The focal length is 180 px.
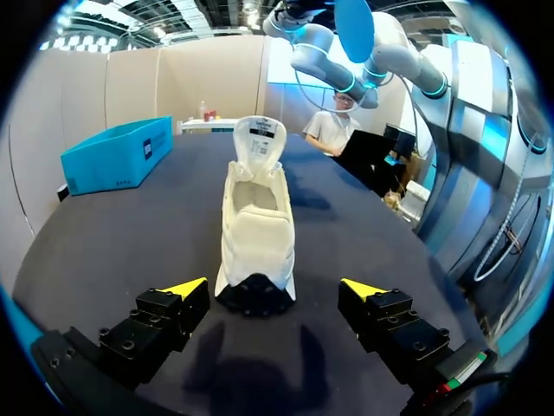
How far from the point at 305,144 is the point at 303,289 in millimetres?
780

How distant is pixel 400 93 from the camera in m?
1.95

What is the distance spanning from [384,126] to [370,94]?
2.35 metres

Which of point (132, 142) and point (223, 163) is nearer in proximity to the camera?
point (132, 142)

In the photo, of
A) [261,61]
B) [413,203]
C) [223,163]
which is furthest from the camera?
[261,61]

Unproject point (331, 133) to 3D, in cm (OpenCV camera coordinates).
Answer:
(46.0, -65.5, 137.2)

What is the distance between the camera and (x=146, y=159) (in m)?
0.40

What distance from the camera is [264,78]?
1.83 metres

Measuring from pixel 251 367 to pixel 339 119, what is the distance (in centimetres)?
164.3

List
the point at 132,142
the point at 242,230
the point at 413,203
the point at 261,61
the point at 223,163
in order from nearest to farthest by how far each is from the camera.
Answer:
the point at 242,230 → the point at 132,142 → the point at 223,163 → the point at 413,203 → the point at 261,61

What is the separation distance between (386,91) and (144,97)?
11.163ft

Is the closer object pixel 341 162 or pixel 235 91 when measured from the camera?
pixel 341 162

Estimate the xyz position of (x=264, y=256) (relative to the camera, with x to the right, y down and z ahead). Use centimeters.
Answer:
(-0.9, 3.4, 13.7)

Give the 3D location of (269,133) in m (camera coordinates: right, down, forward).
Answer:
(-0.008, -0.109, 0.239)

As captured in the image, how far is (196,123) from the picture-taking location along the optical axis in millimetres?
1533

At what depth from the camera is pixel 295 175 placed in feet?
1.65

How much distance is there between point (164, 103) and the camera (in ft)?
6.09

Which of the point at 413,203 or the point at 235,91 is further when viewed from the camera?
the point at 235,91

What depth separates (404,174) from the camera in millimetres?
2085

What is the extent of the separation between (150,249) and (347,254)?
0.31m

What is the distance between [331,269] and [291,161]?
1.425 feet

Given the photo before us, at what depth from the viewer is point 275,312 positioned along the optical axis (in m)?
0.18

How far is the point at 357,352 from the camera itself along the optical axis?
5.65 inches
